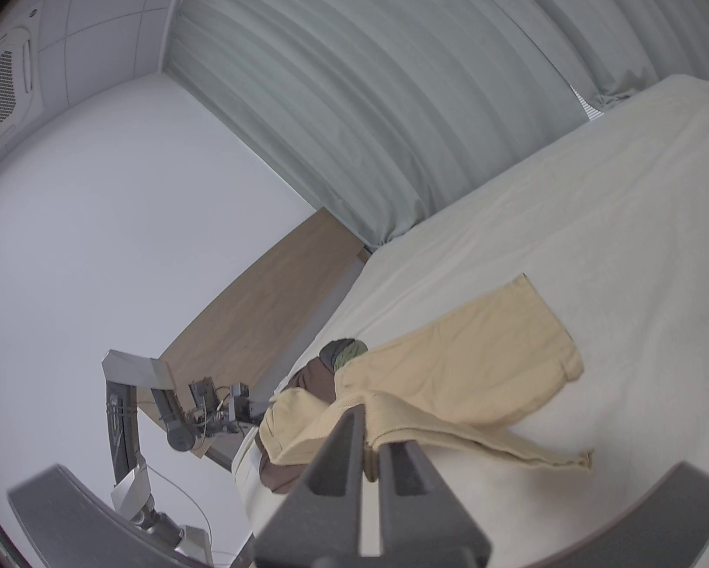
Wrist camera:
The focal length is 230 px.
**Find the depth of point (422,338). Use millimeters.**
469

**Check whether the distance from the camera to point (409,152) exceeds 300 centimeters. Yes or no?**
no

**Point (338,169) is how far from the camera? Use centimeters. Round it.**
130

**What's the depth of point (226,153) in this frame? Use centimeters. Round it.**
130

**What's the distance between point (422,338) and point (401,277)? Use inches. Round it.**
16

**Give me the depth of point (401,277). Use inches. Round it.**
33

